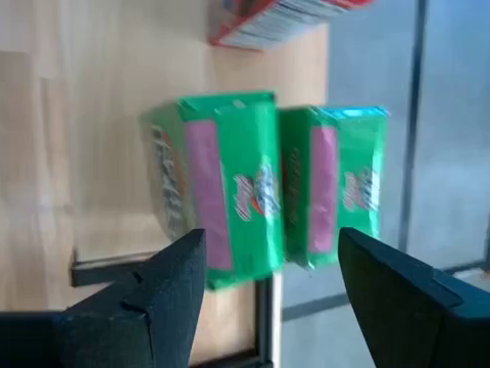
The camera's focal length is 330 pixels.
Work out how the tool tip must move in its own frame to touch the green box at (217, 194). Use cm. Reply in plain English.
In the end effector's own frame, reaching the green box at (217, 194) takes a move of 2.0 centimeters left, 1.1 centimeters up and 1.3 centimeters forward.

